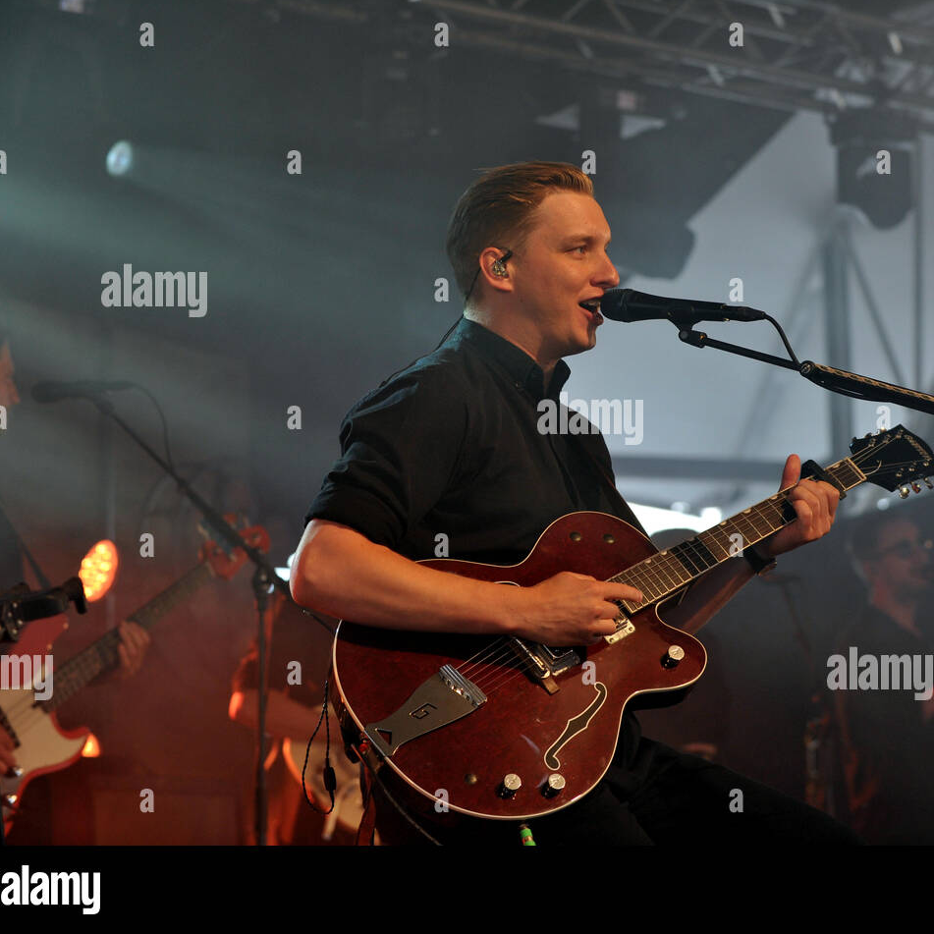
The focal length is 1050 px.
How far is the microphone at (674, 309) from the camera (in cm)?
248.0
